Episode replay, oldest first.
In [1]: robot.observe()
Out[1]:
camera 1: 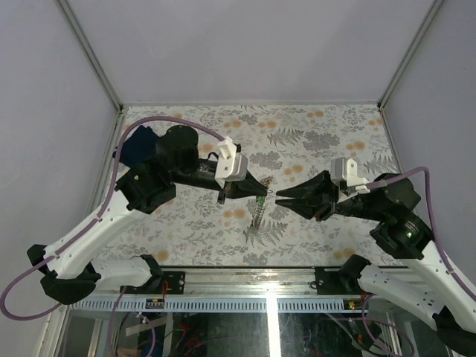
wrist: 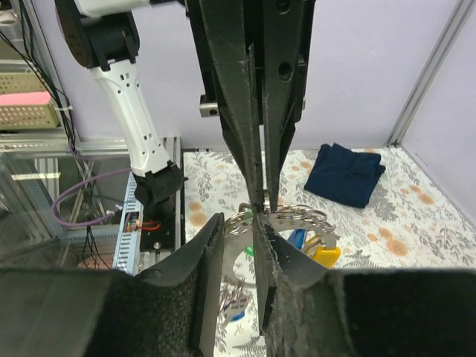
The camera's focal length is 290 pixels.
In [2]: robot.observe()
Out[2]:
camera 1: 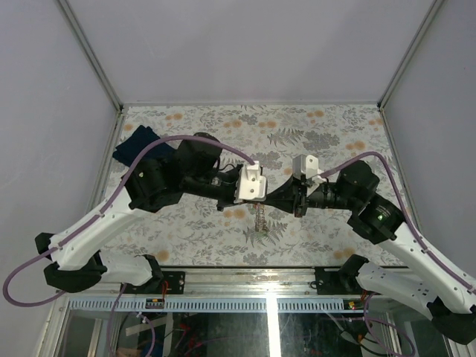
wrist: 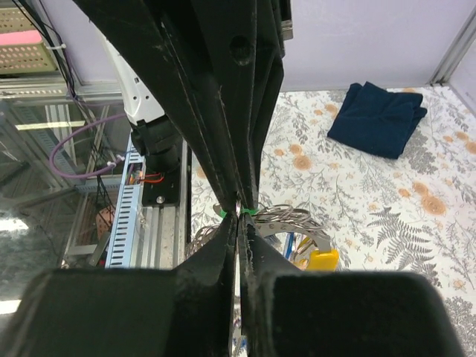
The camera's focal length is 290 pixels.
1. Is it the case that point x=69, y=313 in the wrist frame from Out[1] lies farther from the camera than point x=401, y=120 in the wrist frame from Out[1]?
no
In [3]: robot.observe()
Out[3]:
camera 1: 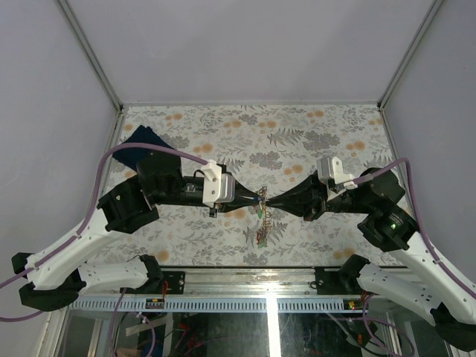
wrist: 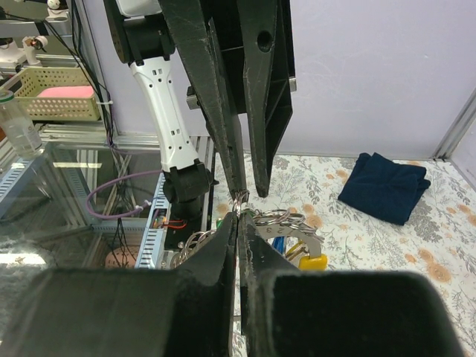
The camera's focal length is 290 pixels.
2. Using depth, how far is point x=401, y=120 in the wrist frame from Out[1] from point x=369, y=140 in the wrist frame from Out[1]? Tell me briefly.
Close to 11.3 cm.
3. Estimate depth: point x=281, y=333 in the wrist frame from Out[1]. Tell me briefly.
About 6.3 cm.
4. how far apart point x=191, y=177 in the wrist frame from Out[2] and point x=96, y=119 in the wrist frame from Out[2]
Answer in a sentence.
The distance is about 31.4 cm.
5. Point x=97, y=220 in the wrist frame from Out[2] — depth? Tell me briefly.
Somewhere near 53.7 cm.
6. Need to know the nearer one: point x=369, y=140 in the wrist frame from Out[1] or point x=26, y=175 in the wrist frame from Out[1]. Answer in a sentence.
It looks like point x=26, y=175 in the wrist frame from Out[1] is nearer.
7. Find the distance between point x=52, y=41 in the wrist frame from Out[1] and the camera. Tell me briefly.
Somewhere near 65.7 cm.
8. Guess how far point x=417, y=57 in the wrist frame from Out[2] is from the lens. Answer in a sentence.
Its depth is about 79.4 cm.
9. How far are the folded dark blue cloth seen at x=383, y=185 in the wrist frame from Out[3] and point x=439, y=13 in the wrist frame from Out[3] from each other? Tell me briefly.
Close to 41.3 cm.
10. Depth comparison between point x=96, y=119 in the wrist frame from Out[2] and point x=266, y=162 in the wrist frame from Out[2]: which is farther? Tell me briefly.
Point x=96, y=119 in the wrist frame from Out[2], by depth.
